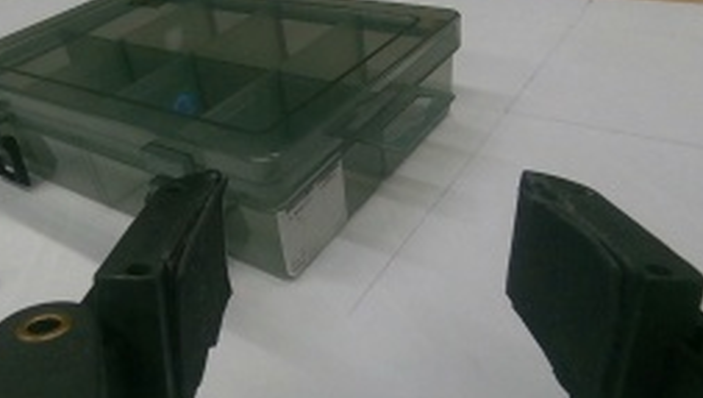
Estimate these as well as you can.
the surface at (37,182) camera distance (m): 0.267
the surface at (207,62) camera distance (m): 0.258
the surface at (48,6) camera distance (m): 0.472
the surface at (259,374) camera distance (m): 0.174
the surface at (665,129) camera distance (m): 0.253
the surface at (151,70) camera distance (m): 0.280
